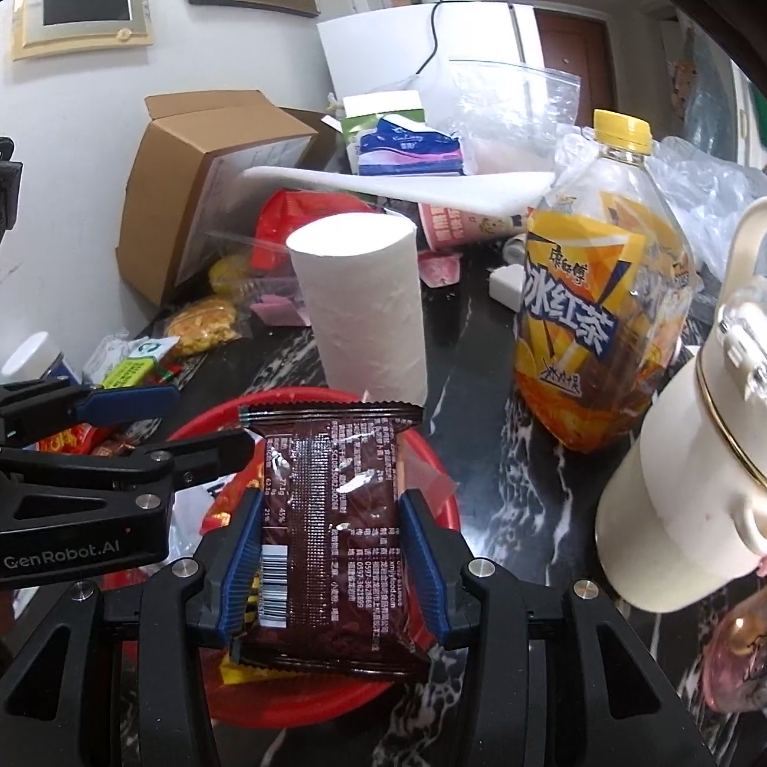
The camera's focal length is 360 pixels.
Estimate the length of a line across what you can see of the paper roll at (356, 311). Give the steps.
Physical span ≈ 6.6 cm
Edges: (310, 315), (421, 306)
Span in pixels = √((421 - 310)² + (315 - 306)²) = 111 px
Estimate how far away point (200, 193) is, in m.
0.30
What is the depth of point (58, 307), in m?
0.34
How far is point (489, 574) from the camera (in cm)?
7.0
